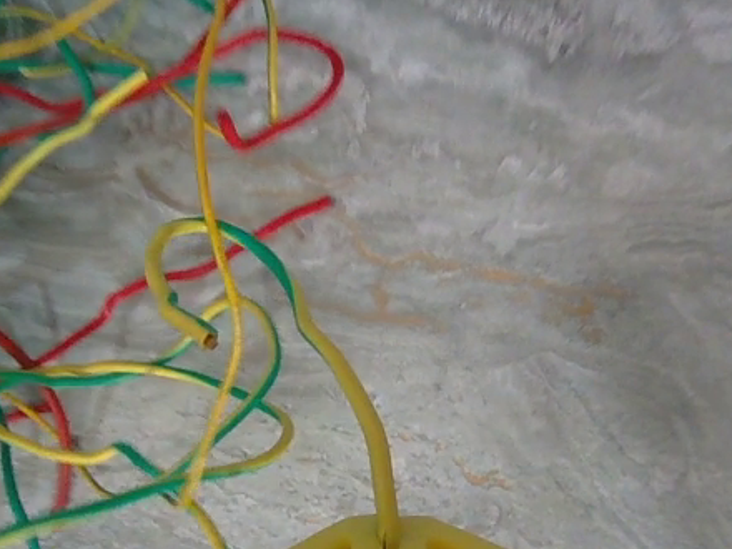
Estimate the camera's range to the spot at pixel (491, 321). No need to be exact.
The spot at pixel (491, 321) sits about 6 in away.
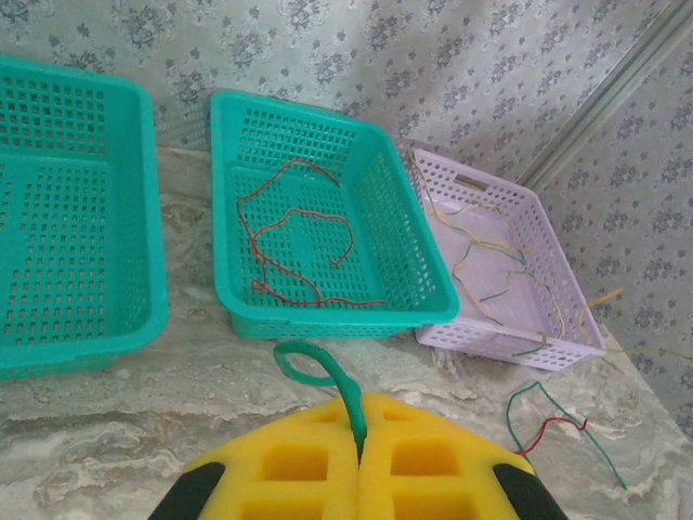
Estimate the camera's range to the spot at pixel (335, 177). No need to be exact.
The spot at pixel (335, 177) sits about 27 in away.
